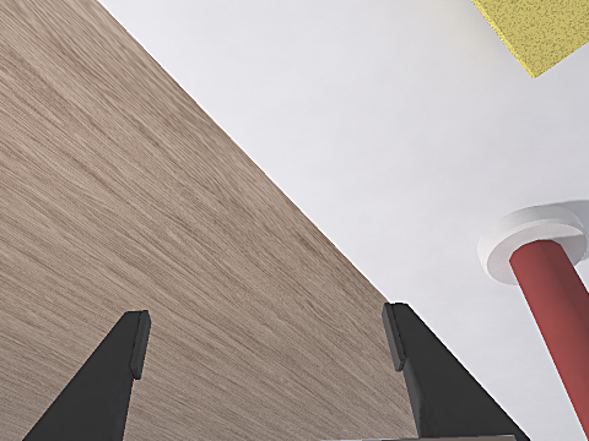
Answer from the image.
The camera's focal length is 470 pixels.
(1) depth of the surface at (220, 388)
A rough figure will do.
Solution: 264 centimeters from the camera.
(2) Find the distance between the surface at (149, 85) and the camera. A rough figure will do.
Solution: 135 centimeters, roughly.
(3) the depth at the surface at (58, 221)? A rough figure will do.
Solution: Its depth is about 172 centimeters.
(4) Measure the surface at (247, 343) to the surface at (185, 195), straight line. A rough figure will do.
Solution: Straight line: 97 centimeters.
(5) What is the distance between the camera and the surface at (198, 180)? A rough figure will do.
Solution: Maybe 160 centimeters.
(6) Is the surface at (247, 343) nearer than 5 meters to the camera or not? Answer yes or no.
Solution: Yes.
